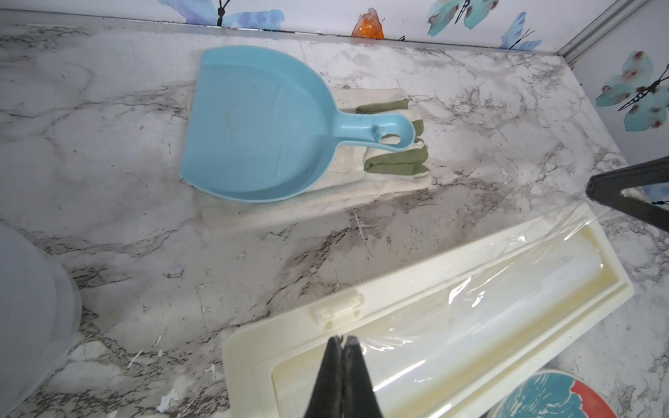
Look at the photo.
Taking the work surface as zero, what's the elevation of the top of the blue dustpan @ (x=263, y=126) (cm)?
4.9 cm
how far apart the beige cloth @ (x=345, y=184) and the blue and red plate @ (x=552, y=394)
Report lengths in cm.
28.2 cm
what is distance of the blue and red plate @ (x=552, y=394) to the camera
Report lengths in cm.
23.1 cm
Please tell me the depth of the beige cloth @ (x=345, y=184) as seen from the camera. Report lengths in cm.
24.1 cm
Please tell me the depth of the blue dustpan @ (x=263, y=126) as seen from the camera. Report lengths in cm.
22.9 cm
